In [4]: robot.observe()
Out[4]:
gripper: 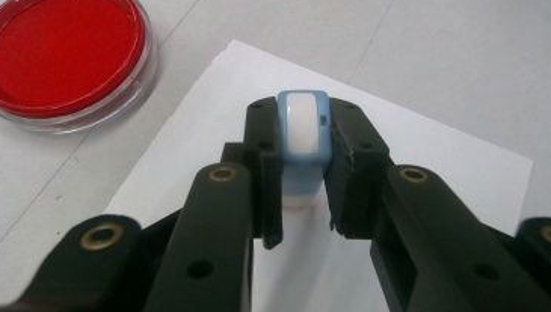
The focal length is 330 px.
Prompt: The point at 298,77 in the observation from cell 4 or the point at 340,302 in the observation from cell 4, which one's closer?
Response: point at 340,302 in the observation from cell 4

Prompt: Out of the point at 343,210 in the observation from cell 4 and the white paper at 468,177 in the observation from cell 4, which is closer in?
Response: point at 343,210 in the observation from cell 4

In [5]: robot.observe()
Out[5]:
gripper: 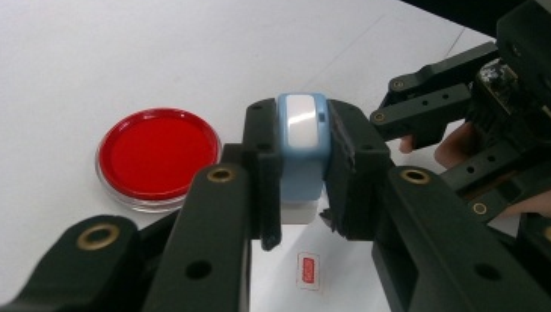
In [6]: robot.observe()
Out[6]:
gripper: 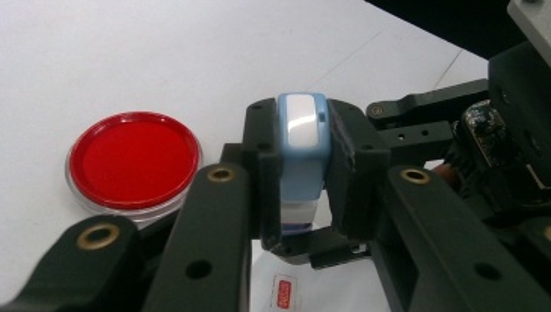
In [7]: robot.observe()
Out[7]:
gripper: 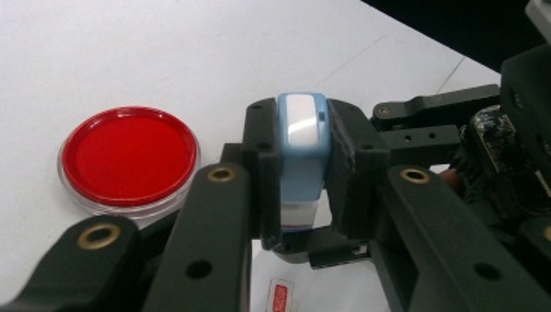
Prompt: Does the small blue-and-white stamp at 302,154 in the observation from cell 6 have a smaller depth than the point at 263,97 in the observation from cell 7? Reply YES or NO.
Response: YES.

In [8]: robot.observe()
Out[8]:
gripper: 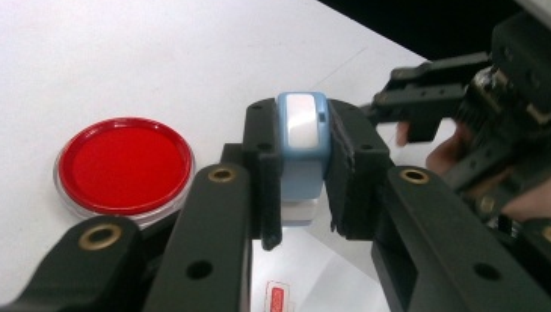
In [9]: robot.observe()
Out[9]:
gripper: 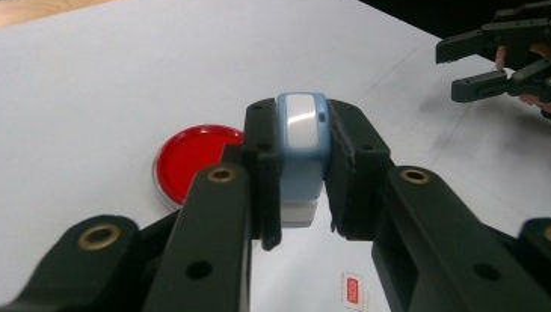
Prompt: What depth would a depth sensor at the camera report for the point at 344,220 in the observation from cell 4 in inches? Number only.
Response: 3.5

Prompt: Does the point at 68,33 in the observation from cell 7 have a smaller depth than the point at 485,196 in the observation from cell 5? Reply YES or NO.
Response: NO.

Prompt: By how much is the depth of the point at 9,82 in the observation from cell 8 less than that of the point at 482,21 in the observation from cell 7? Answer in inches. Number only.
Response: 12.4

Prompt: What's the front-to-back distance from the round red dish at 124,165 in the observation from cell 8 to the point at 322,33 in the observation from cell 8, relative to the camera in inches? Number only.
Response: 8.9

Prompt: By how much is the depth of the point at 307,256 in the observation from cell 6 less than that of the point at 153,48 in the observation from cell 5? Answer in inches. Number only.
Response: 6.6

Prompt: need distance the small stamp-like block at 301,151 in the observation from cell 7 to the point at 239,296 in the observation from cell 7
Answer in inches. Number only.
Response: 2.2

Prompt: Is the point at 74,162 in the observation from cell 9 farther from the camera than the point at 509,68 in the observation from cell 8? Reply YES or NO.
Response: YES.

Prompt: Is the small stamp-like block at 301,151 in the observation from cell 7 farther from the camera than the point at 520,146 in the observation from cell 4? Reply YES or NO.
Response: NO.

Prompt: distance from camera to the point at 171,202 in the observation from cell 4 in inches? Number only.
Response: 5.1

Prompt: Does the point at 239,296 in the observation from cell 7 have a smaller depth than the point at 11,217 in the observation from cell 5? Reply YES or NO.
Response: YES.

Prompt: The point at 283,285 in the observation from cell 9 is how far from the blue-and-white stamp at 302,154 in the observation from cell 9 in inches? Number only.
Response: 4.7

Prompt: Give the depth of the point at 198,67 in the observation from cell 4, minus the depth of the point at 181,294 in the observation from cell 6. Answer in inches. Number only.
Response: 4.2

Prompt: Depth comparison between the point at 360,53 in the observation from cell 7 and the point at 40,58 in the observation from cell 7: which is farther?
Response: point at 360,53 in the observation from cell 7

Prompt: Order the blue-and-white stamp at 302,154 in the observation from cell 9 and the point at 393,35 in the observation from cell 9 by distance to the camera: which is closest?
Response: blue-and-white stamp at 302,154 in the observation from cell 9

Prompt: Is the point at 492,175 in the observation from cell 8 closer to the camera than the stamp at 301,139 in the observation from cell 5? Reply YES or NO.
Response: NO.

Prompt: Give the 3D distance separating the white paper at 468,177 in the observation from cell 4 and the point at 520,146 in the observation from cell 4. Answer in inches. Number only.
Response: 1.1

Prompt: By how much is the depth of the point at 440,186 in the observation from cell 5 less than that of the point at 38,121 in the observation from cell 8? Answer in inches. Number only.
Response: 5.6

